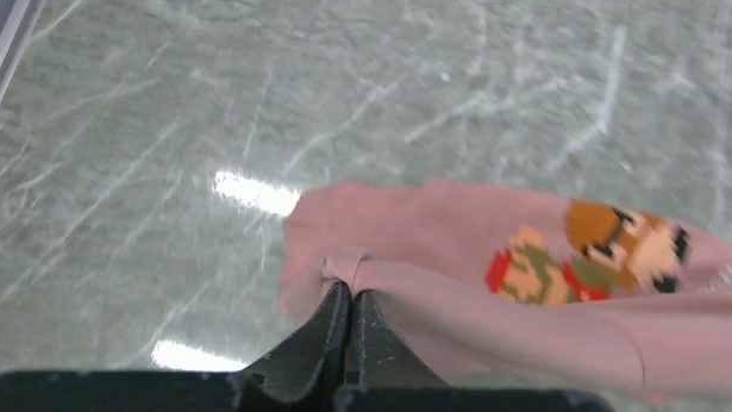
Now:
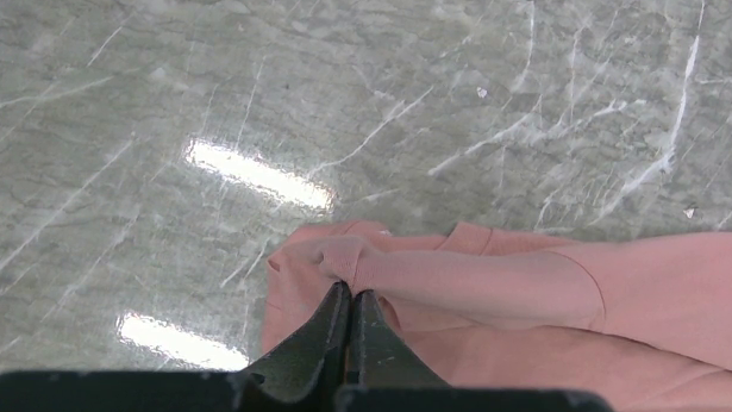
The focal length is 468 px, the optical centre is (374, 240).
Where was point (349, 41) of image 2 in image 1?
[338, 42]
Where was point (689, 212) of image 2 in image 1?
[627, 165]
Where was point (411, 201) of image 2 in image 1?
[391, 162]
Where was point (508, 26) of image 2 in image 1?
[464, 25]
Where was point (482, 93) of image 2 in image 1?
[445, 77]
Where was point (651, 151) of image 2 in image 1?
[589, 117]
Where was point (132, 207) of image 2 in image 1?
[177, 172]
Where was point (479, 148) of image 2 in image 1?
[444, 119]
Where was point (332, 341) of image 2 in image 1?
on the gripper
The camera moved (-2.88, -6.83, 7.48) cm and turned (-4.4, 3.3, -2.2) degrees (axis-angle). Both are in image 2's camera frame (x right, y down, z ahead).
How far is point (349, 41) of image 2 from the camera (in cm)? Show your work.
In image 1: (338, 42)
Lens distortion: small
Corrected for the turn = (338, 42) rotated by (4.4, -3.3, 2.2) degrees = (318, -5)
Shift in y = -5 - 41 = -46 px
Pixels from centre = -5 - 240 = -245 px
Depth = (focal length · move down - pixels from centre · move ahead) / shift = (468 · (-6.83) - (-245) · 7.48) / (-46) = (-3196.44 - (-1832.6)) / (-46) = -1363.84 / (-46) = 29.6 cm
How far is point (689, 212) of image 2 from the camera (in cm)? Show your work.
In image 1: (627, 165)
Lens distortion: small
Corrected for the turn = (627, 165) rotated by (4.4, -3.3, 2.2) degrees = (600, 140)
Shift in x = 600 - 689 = -89 px
Pixels from centre = 600 - 374 = 226 px
Depth = (focal length · move right - pixels from centre · move ahead) / shift = (468 · (-2.88) - 226 · 7.48) / (-89) = (-1347.84 - 1690.48) / (-89) = -3038.32 / (-89) = 34.1 cm
